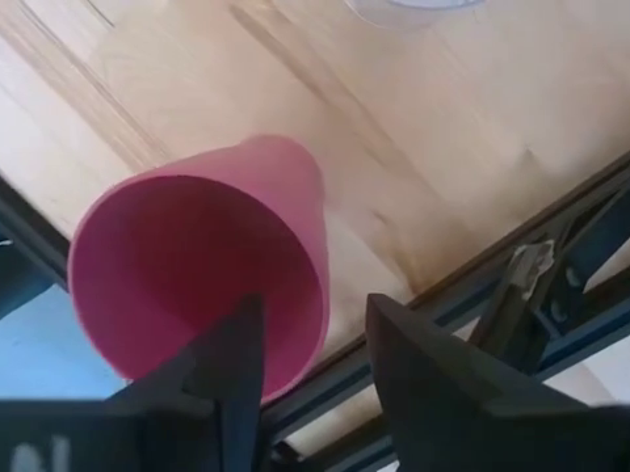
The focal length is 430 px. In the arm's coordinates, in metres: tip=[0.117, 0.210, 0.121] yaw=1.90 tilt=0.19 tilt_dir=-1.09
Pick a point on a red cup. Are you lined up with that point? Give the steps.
Red cup: at (148, 274)
Going straight down, the gripper lands at: (345, 173)
Offset right in the picture ~ -0.064 m
Offset up in the picture ~ -0.013 m
Picture right, in the arm's axes = (cos(yaw), sin(yaw)) = (cos(1.90), sin(1.90)) = (-0.323, 0.946)
Picture up, in the arm's axes = (-sin(yaw), cos(yaw)) = (-0.946, -0.323)
Move = offset right * picture right + offset up * picture up = -0.064 * (-0.323, 0.946) + (-0.013) * (-0.946, -0.323) = (0.033, -0.056) m
Target = tip + move = (0.117, 0.210) + (0.033, -0.056) = (0.150, 0.154) m
Distance to move = sqrt(0.033**2 + (-0.056)**2) = 0.065 m
Lined up (within 0.02 m)? 0.065 >= 0.02, so no
